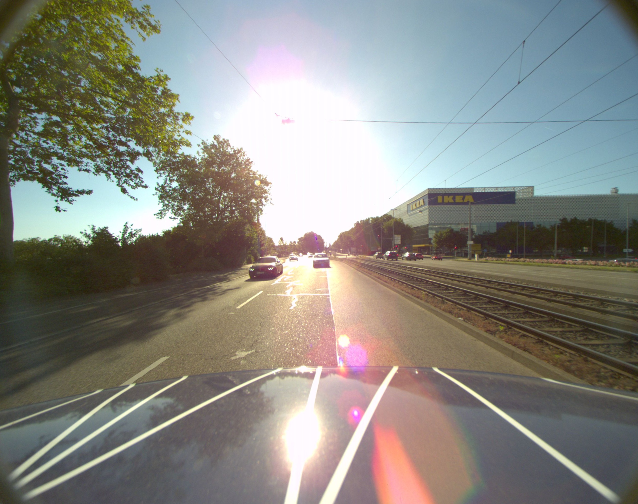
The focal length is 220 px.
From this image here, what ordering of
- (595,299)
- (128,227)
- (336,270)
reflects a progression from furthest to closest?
(336,270) → (128,227) → (595,299)

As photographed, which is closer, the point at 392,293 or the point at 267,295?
the point at 392,293

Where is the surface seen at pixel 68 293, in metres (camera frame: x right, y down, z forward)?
(-9.95, 1.55, 8.85)

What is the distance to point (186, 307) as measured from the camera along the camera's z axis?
765cm

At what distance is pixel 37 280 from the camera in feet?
26.2

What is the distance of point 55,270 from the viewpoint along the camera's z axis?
8.83 meters

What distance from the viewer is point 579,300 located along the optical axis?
7513 millimetres

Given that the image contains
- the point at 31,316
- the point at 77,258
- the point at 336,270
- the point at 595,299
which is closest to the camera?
the point at 31,316

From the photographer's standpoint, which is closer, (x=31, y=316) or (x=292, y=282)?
(x=31, y=316)

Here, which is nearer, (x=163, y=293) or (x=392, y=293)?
(x=392, y=293)

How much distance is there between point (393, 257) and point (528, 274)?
24511mm

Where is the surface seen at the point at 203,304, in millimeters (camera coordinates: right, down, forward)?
(-4180, 1774, 8032)

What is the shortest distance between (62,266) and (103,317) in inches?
198

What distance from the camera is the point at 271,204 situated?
2719cm

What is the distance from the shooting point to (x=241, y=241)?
26964 mm

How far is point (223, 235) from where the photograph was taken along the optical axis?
24134 mm

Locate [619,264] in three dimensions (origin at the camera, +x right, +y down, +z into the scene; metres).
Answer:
(30.14, 0.97, 22.60)

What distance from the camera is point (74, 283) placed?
903cm

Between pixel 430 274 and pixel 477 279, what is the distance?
431 centimetres

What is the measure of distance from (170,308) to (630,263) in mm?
38200

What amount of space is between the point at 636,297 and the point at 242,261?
30042mm

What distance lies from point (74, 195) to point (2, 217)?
14.6ft

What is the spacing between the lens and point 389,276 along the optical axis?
52.3 ft
